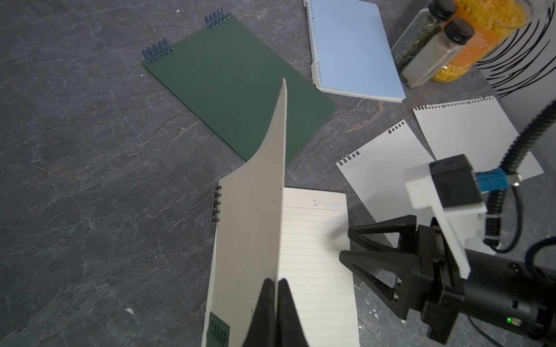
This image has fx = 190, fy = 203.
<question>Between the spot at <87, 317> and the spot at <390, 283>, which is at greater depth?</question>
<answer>spot at <390, 283></answer>
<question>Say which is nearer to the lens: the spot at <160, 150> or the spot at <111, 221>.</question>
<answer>spot at <111, 221></answer>
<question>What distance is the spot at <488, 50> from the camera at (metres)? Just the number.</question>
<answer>0.361</answer>
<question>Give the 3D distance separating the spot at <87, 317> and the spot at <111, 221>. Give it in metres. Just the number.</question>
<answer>0.089</answer>
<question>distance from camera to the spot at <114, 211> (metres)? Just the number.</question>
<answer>0.228</answer>
